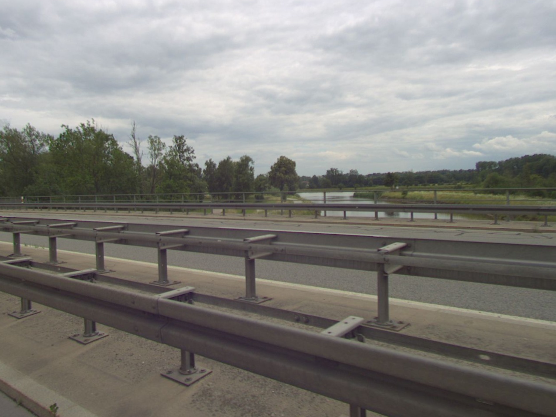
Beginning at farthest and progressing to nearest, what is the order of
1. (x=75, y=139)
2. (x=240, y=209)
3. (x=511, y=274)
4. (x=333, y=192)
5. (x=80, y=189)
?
(x=80, y=189)
(x=75, y=139)
(x=240, y=209)
(x=333, y=192)
(x=511, y=274)

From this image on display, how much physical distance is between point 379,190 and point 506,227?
193 inches

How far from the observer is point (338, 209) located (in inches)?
713

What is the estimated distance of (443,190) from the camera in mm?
17057

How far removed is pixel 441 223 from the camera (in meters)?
16.2

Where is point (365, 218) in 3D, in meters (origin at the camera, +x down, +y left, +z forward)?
(0.37, -3.55, 18.64)

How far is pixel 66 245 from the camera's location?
1000 centimetres

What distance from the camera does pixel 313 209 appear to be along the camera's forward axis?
738 inches

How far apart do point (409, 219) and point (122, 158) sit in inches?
1967

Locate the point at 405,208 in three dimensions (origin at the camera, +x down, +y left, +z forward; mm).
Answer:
(-6, -4574, 16649)

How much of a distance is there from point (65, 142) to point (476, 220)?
5795cm

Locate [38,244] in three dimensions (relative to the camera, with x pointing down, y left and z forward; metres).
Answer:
(0.88, 5.97, 10.22)

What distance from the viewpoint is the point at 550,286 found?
331cm

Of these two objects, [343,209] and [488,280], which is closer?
[488,280]

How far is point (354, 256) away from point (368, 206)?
14.1m

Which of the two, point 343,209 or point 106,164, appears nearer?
point 343,209

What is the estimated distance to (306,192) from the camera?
802 inches

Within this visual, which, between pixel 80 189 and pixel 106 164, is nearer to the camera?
pixel 106 164

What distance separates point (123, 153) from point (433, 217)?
52325 millimetres

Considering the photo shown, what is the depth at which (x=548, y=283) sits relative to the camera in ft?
10.8

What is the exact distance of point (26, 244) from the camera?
33.2ft

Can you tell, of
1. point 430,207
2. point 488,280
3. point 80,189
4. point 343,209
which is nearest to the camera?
point 488,280

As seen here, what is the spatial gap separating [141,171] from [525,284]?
62663 millimetres
